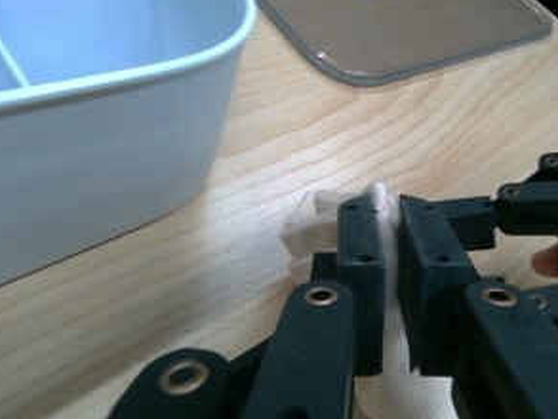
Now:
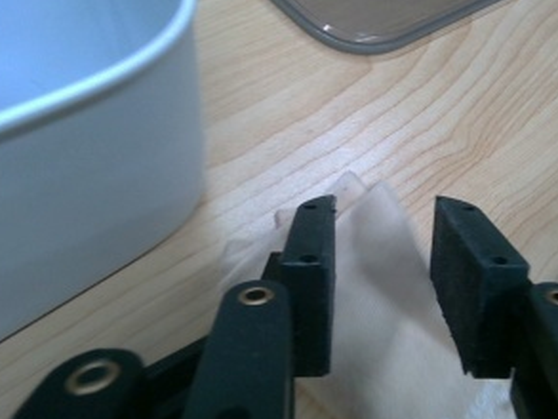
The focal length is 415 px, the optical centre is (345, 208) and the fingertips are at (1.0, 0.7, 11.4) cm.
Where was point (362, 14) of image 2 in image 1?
[354, 51]
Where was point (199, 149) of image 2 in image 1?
[217, 139]
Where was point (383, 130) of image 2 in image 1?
[364, 150]
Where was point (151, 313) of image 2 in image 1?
[150, 275]
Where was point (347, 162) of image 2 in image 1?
[332, 172]
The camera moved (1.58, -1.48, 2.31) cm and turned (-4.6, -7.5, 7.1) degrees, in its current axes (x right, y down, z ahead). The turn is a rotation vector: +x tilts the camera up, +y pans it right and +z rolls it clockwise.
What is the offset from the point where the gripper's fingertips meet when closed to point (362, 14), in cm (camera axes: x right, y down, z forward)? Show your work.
Match in image 1: (354, 51)
Lens distortion: small
With the camera's turn undone = (354, 51) rotated by (4.6, 7.5, -7.1) degrees = (387, 7)
Disparity in x = 387 - 362 = 25 px
Pixels from centre = 387 - 345 = 42 px
Depth = (focal length × move right - pixels from centre × move ahead) / disparity = (415 × 1.58 - 42 × 2.31) / 25 = (655.7 - 97.02) / 25 = 558.68 / 25 = 22.3 cm
Right of the camera = (x - centre x) × depth / focal length = (362 - 345) × 22.3 / 415 = 0.9 cm
Down from the camera = (y - centre y) × depth / focal length = (14 - 208) × 22.3 / 415 = -10.4 cm
From the fingertips = (right, down, depth) - fingertips = (0.9, -10.4, 22.3) - (1.0, 0.7, 11.4) = (-0.1, -11.1, 10.9) cm
If I closed now, would that point be between the fingertips? no
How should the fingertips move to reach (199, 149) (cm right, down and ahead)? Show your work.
Match in image 1: (217, 139)
Lens distortion: small
With the camera's turn undone = (217, 139) rotated by (4.6, 7.5, -7.1) degrees = (264, 120)
Disparity in x = 264 - 199 = 65 px
Pixels from centre = 264 - 345 = -81 px
Depth = (focal length × move right - pixels from centre × move ahead) / disparity = (415 × 1.58 - (-81) × 2.31) / 65 = (655.7 - (-187.11)) / 65 = 842.81 / 65 = 13.0 cm
Right of the camera = (x - centre x) × depth / focal length = (199 - 345) × 13.0 / 415 = -4.6 cm
Down from the camera = (y - centre y) × depth / focal length = (149 - 208) × 13.0 / 415 = -1.8 cm
From the fingertips = (right, down, depth) - fingertips = (-4.6, -1.8, 13.0) - (1.0, 0.7, 11.4) = (-5.6, -2.5, 1.6) cm
If I closed now, would that point be between the fingertips? no
